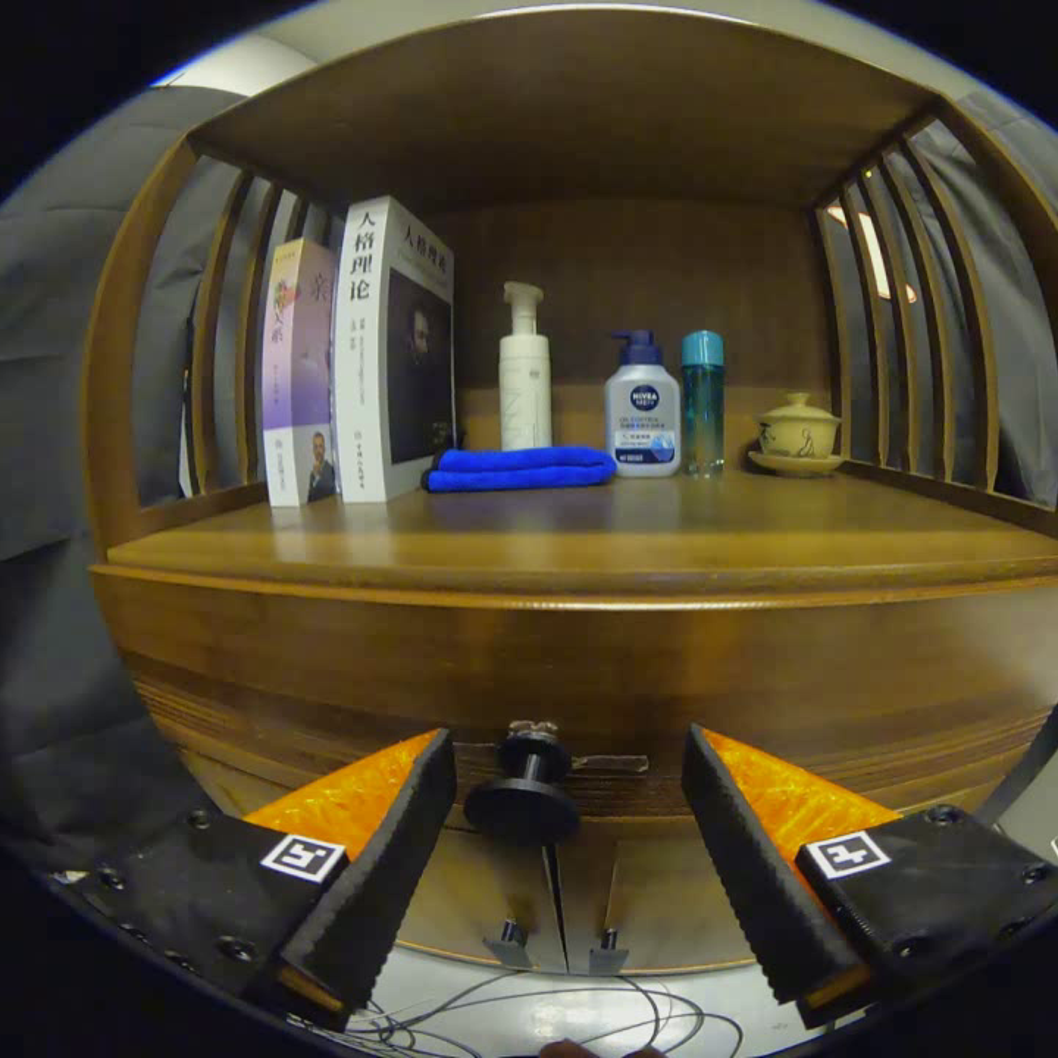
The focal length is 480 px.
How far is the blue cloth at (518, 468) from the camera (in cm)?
34.2
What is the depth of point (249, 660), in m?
0.156
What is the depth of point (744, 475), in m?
0.405
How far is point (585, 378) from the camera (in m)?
0.472
